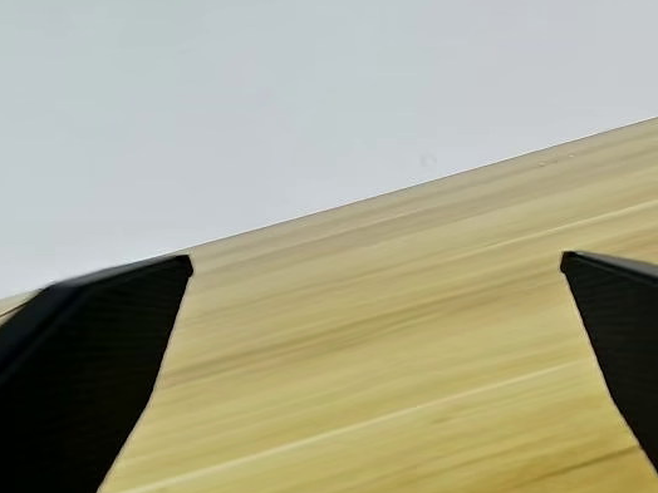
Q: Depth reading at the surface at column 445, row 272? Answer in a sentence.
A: The range from the camera to the surface at column 445, row 272 is 35.2 centimeters.
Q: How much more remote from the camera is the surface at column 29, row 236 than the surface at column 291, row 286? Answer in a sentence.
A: The front-to-back separation from the surface at column 291, row 286 back to the surface at column 29, row 236 is 25.1 centimeters.
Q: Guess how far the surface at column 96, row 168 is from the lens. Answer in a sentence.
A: Seen from the camera, the surface at column 96, row 168 lies at a depth of 64.2 centimeters.
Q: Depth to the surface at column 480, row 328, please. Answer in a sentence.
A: Relative to the camera, the surface at column 480, row 328 sits at a depth of 26.0 centimeters.
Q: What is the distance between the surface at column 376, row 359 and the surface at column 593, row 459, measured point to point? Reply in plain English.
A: Straight-line distance, the surface at column 376, row 359 to the surface at column 593, row 459: 13.3 centimeters.
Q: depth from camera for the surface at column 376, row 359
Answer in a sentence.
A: The distance from the camera to the surface at column 376, row 359 is 26.0 centimeters.
